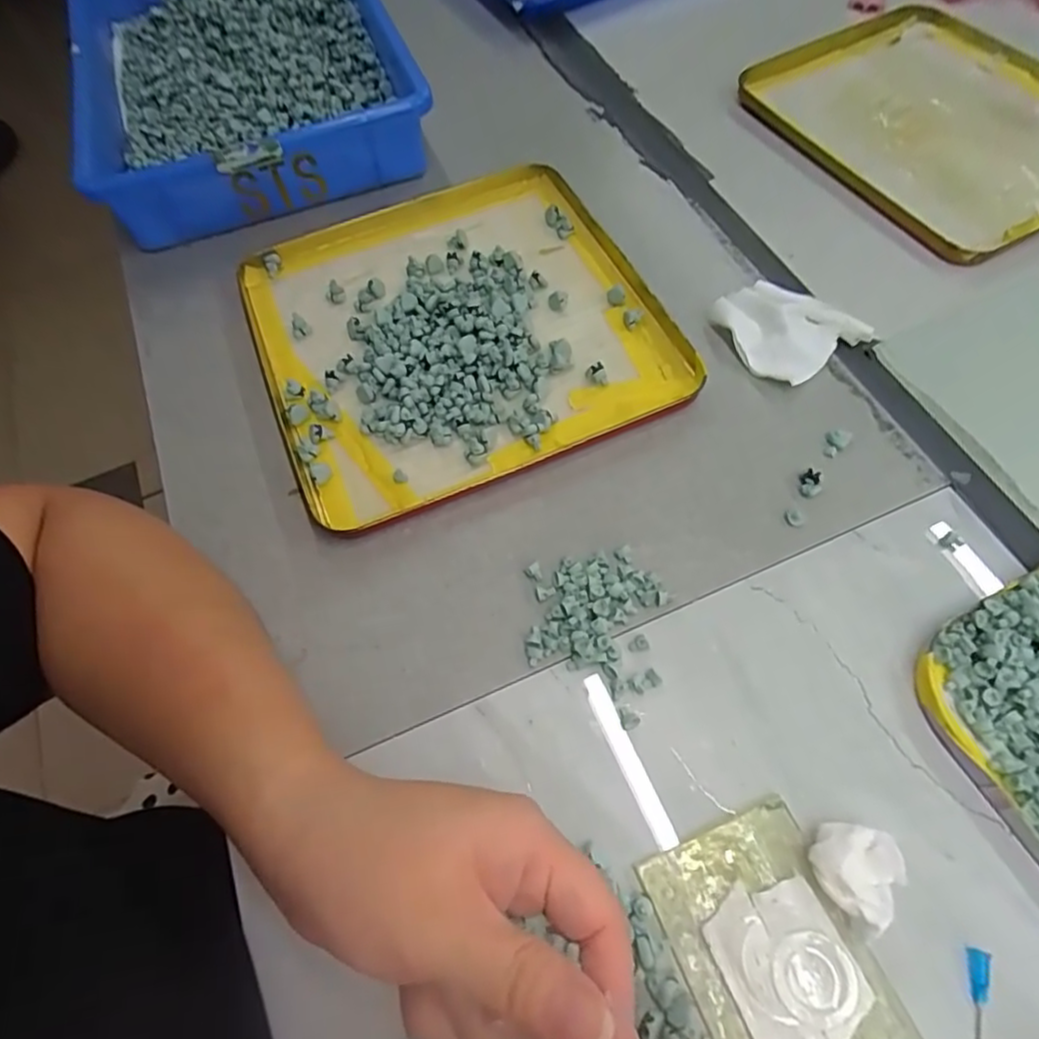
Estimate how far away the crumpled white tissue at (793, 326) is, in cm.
39.2
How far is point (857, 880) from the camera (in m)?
0.24
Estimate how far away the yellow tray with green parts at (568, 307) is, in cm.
41.1
